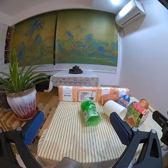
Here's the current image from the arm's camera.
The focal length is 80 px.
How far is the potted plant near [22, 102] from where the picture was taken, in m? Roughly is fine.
0.24 m

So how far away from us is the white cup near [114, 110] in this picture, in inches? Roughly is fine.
12 in

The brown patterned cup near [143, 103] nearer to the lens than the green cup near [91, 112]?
no

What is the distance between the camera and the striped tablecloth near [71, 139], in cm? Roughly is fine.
21 cm

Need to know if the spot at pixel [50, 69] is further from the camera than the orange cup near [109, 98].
yes

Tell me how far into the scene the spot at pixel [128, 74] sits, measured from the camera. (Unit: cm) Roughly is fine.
150 cm

